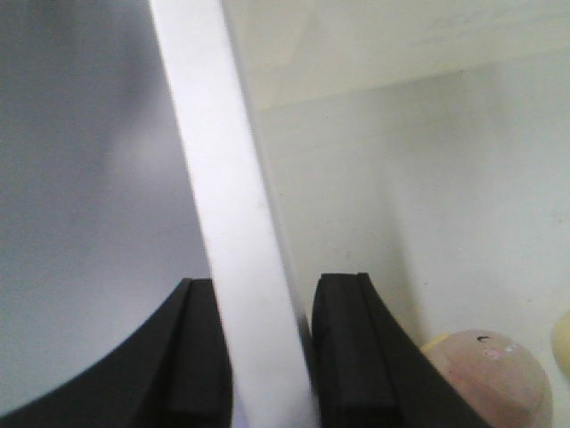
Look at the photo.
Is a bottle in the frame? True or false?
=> false
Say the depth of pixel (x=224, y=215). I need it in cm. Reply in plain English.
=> Its depth is about 8.7 centimetres.
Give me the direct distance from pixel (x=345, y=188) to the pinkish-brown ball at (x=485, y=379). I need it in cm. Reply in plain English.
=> About 14.5 centimetres, straight-line.
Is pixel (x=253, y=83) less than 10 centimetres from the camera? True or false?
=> false
